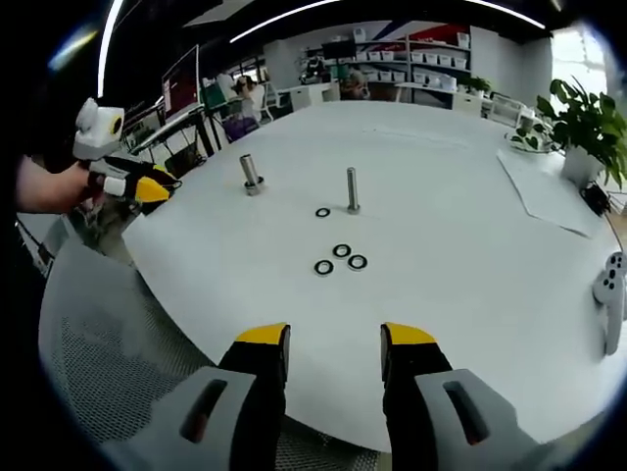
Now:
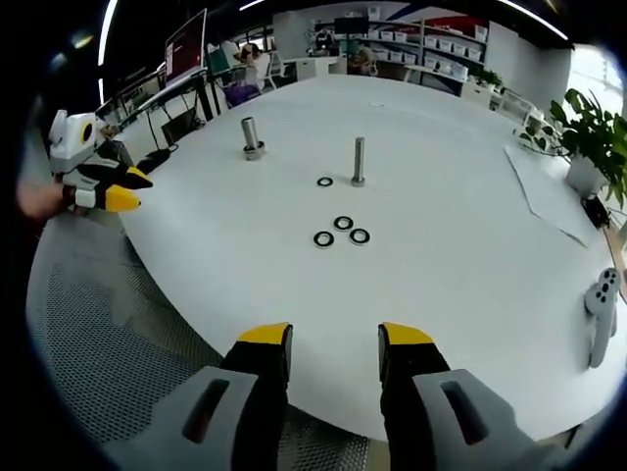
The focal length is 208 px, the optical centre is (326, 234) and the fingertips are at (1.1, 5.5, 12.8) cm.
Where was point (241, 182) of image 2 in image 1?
[242, 217]
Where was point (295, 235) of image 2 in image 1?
[296, 265]
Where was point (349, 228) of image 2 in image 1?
[347, 255]
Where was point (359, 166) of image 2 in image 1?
[353, 195]
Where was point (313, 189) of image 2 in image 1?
[312, 220]
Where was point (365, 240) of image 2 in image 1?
[363, 266]
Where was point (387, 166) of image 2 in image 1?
[381, 191]
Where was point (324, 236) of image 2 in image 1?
[324, 264]
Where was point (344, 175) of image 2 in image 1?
[340, 204]
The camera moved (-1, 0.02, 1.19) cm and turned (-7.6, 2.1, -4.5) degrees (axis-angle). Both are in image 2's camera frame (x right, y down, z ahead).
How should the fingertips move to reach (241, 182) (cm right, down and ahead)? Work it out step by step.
Same point in image 1: (242, 217)
Lens distortion: small
Without the rotation = (242, 217) rotated by (7.6, -2.1, 4.5) degrees = (234, 181)
Parallax in x = 234 − 241 = -7 px, too small to triangulate
Depth ≈ 26.8 cm
Right of the camera ≈ -12.0 cm
Down from the camera ≈ -7.4 cm
From the fingertips = (right, down, depth) − fingertips = (-12.0, -7.4, 26.8) − (1.1, 5.5, 12.8) = (-13.1, -12.9, 14.0) cm
Between the fingers? no
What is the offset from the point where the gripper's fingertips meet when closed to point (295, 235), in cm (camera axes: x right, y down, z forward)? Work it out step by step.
Same point in image 1: (296, 265)
Lens distortion: small
Without the rotation = (296, 265) rotated by (7.6, -2.1, 4.5) degrees = (287, 235)
Parallax in x = 287 − 295 = -8 px, too small to triangulate
Depth ≈ 20.3 cm
Right of the camera = (x − centre x) × depth / focal length = (295 − 326) × 20.3 / 208 = -3.0 cm
Down from the camera = (y − centre y) × depth / focal length = (235 − 234) × 20.3 / 208 = 0.1 cm
From the fingertips = (right, down, depth) − fingertips = (-3.0, 0.1, 20.3) − (1.1, 5.5, 12.8) = (-4.1, -5.4, 7.5) cm
Between the fingers? no
